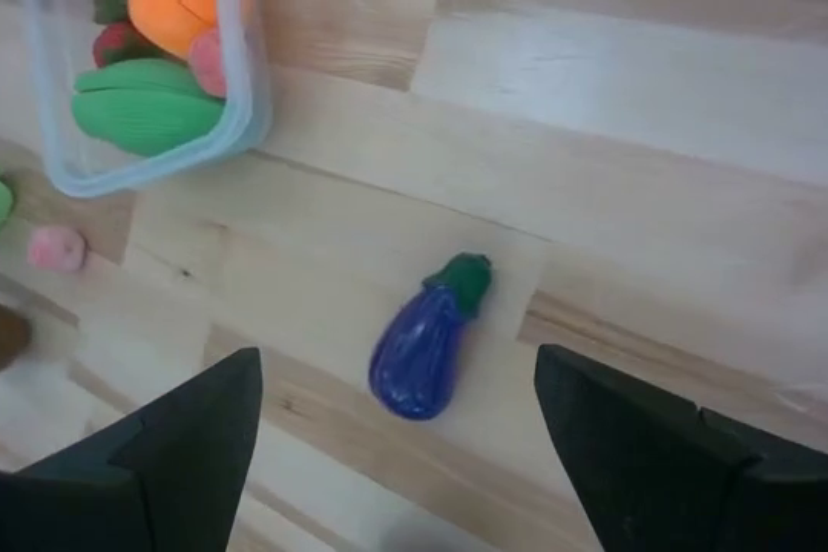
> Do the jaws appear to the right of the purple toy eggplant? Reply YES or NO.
NO.
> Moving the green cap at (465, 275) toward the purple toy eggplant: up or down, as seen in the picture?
down
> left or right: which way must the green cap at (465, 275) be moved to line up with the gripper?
left
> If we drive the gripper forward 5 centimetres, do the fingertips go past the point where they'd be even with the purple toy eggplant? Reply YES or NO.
NO.
